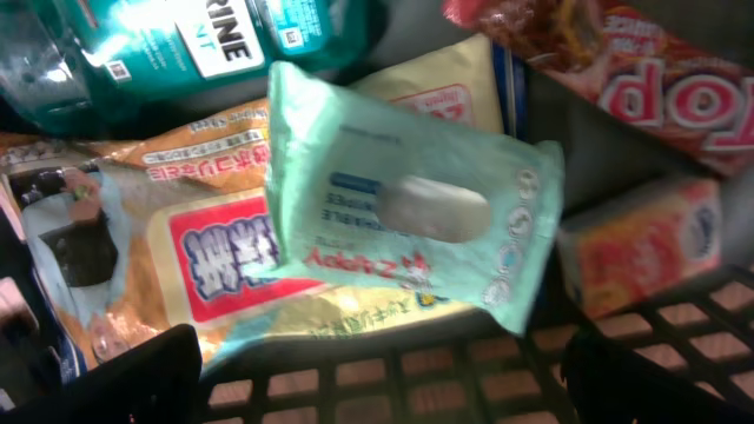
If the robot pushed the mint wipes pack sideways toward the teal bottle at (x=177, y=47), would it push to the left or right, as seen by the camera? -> left
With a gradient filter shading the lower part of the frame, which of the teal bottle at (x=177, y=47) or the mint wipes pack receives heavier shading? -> the mint wipes pack
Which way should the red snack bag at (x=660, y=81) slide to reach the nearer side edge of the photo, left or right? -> right
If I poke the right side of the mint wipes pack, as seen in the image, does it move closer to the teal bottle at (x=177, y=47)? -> yes
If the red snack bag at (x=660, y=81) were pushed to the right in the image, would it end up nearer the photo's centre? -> no
